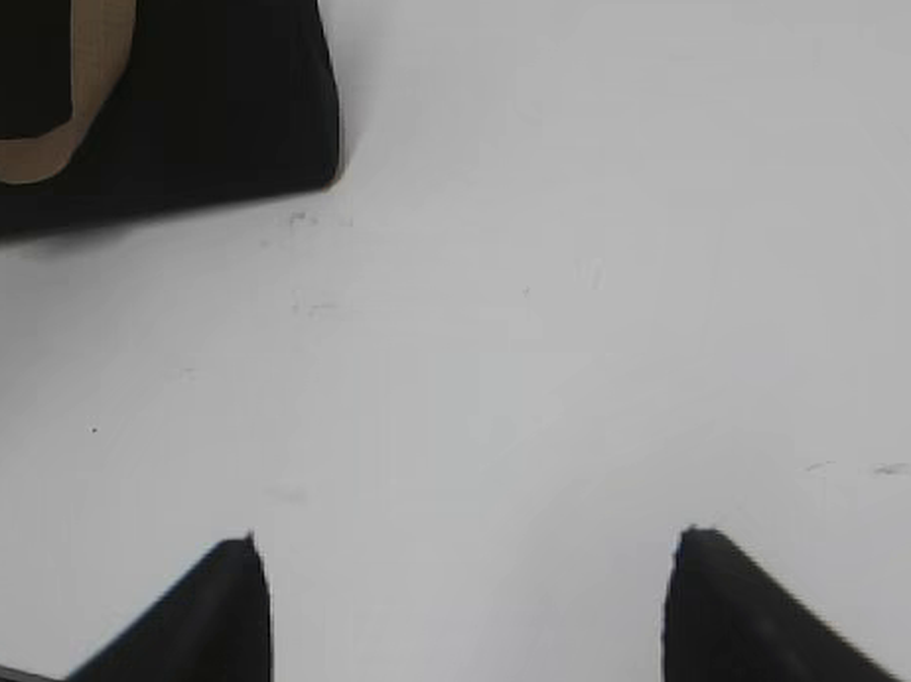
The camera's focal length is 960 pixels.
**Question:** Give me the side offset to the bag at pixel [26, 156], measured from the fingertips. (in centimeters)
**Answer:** Left by 18.5 cm.

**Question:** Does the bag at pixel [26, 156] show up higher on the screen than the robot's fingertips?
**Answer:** Yes.

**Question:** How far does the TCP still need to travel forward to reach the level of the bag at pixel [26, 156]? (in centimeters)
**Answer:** 33.0 cm.

